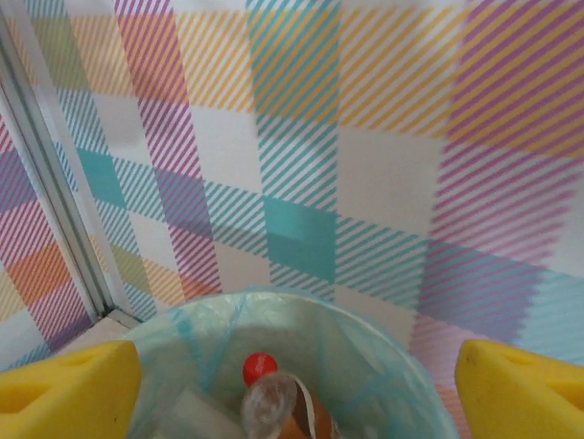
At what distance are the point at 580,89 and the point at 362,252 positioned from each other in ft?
0.69

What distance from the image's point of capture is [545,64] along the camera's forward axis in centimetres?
22.7

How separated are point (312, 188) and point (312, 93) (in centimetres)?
9.0

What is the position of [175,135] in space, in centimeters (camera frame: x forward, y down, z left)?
(43.6, -9.7, 13.4)

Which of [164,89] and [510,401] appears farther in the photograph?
[164,89]

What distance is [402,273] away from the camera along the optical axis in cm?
35.6

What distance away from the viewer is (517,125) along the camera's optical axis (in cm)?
25.0

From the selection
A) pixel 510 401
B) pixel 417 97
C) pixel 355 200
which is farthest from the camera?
pixel 355 200

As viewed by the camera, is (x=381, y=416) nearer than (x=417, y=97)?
No

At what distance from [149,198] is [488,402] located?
513mm

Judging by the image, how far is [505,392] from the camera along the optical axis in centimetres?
7.3

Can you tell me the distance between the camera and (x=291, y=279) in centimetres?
44.5

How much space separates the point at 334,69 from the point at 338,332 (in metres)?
0.21

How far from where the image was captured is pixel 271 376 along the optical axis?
31.3 centimetres

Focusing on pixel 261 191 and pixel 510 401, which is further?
pixel 261 191

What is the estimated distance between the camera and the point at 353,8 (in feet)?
0.89

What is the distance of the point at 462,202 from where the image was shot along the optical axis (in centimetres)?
29.4

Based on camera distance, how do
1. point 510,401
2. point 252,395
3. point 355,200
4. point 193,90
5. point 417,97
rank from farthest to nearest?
point 193,90 → point 355,200 → point 252,395 → point 417,97 → point 510,401

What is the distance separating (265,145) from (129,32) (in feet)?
0.64

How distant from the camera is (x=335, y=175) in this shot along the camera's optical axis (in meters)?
0.34

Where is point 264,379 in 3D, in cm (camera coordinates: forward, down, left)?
(31.2, 13.3, 2.3)

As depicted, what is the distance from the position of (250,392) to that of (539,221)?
25.8 centimetres

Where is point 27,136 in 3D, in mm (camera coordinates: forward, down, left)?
(574, -127, 407)
